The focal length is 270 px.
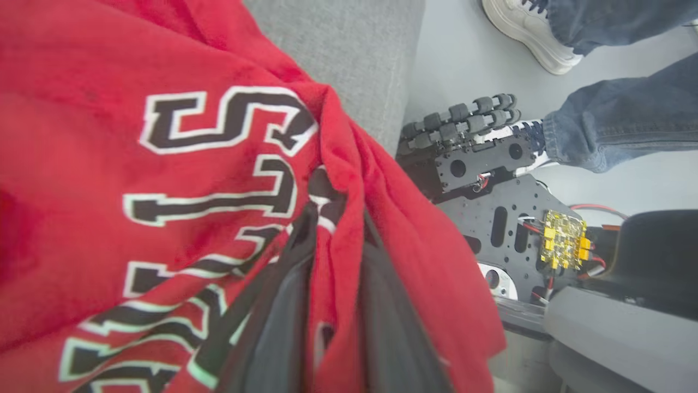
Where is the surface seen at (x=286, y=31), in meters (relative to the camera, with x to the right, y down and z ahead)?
(-0.030, -0.076, 0.128)

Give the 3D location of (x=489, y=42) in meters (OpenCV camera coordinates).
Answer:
(0.311, -0.322, 0.577)

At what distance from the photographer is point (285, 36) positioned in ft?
0.420

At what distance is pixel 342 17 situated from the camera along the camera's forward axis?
0.136 meters

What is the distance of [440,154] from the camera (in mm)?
360

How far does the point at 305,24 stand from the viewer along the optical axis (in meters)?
0.129

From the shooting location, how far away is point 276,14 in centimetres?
12.8

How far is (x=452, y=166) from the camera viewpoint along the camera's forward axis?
0.363 meters

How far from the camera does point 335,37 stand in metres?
0.135

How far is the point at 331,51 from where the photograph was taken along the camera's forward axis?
0.134 meters

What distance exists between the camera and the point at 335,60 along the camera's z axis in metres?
0.134
